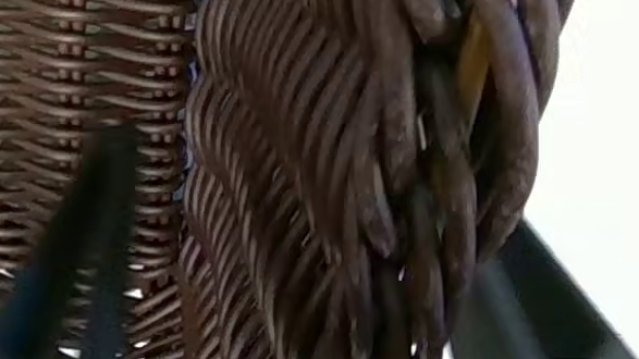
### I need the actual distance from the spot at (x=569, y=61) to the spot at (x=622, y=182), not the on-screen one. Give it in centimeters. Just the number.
4.2

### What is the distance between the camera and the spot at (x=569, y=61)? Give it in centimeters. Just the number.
19.6

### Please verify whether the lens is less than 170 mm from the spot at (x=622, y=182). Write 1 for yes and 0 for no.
0

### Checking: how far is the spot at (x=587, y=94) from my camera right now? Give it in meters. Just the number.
0.201

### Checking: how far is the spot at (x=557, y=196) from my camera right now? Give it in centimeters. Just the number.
21.5

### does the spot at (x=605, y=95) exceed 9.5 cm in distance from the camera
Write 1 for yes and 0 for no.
1

